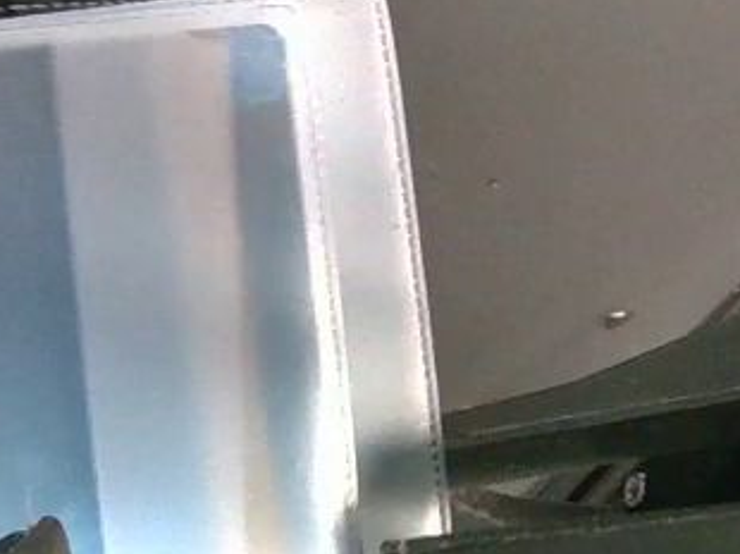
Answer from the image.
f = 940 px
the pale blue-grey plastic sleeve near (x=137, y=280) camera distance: 12.0 centimeters
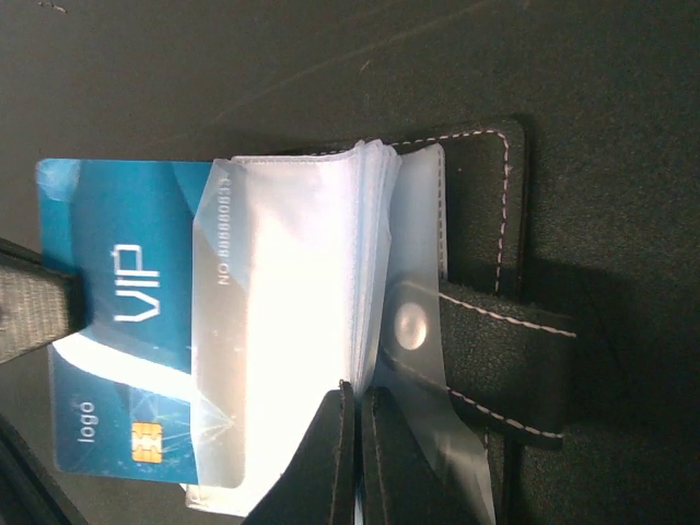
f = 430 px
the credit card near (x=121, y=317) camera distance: 11.2 centimeters
